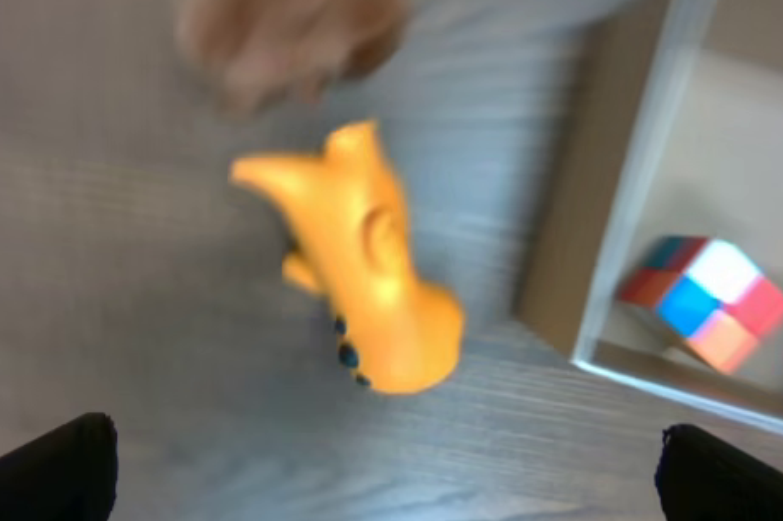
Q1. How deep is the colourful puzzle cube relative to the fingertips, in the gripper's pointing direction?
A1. Looks like 17.0 centimetres.

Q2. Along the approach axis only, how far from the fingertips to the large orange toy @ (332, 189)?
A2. About 17.7 centimetres, forward only.

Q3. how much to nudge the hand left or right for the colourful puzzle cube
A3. For the colourful puzzle cube: 15.5 centimetres to the right.

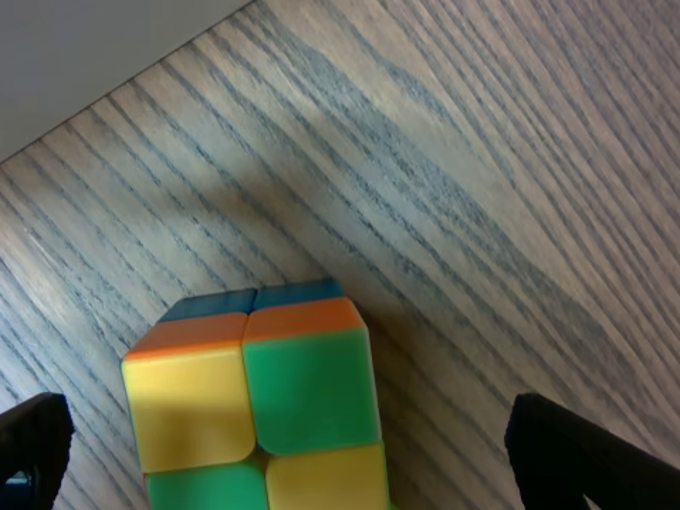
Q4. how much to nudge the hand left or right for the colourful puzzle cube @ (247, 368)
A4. For the colourful puzzle cube @ (247, 368): 0.7 centimetres to the left.

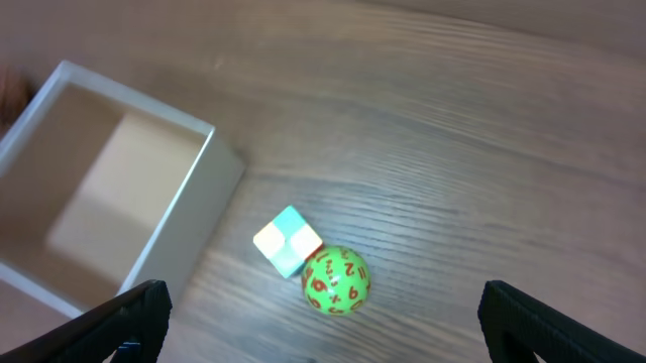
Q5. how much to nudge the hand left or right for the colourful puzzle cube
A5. For the colourful puzzle cube: 3.2 centimetres to the left.

